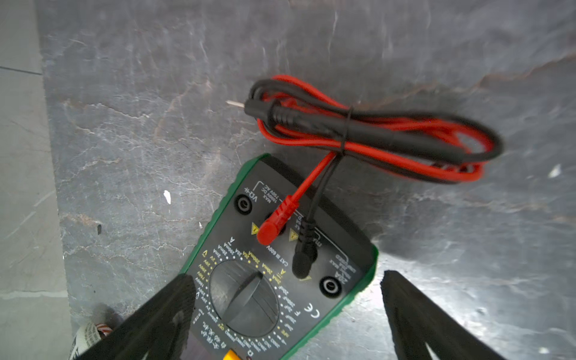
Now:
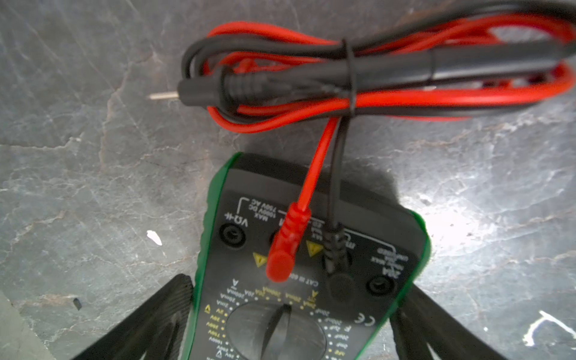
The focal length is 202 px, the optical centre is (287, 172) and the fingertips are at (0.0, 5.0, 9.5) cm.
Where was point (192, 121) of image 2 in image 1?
[216, 127]
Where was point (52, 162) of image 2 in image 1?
[127, 125]
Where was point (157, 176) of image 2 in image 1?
[184, 154]
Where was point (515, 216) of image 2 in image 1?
[421, 270]
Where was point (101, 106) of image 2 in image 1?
[168, 101]
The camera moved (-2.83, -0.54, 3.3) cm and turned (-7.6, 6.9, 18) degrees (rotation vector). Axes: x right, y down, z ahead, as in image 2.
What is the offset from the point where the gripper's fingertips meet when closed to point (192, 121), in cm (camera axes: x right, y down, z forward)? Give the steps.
Same point in image 1: (216, 127)
Lens distortion: small
With the camera's turn undone = (216, 127) rotated by (7.6, -6.9, -18) degrees = (169, 126)
Shift in x = 169 - 192 = -23 px
Pixels from centre = 169 - 287 = -118 px
Depth = (focal length * move right - pixels from centre * move ahead) / shift = (202 * (-2.83) - (-118) * 3.3) / (-23) = (-571.66 - (-389.4)) / (-23) = -182.26 / (-23) = 7.9 cm
Right of the camera = (x - centre x) * depth / focal length = (192 - 287) * 7.9 / 202 = -3.7 cm
Down from the camera = (y - centre y) * depth / focal length = (121 - 172) * 7.9 / 202 = -2.0 cm
Offset = (right, down, depth) - fingertips = (-3.7, -2.0, 7.9) - (0.0, 5.0, 9.5) = (-3.7, -7.0, -1.6) cm
Between the fingers? no
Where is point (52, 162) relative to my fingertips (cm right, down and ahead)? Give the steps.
Same point in image 1: (127, 125)
Lens distortion: small, but non-square pixels can throw off triangulation
Depth: about 10.1 cm
Right of the camera = (x - centre x) * depth / focal length = (52 - 287) * 10.1 / 202 = -11.8 cm
Down from the camera = (y - centre y) * depth / focal length = (162 - 172) * 10.1 / 202 = -0.5 cm
Offset = (right, down, depth) - fingertips = (-11.8, -0.5, 10.1) - (0.0, 5.0, 9.5) = (-11.8, -5.5, 0.6) cm
Between the fingers? no
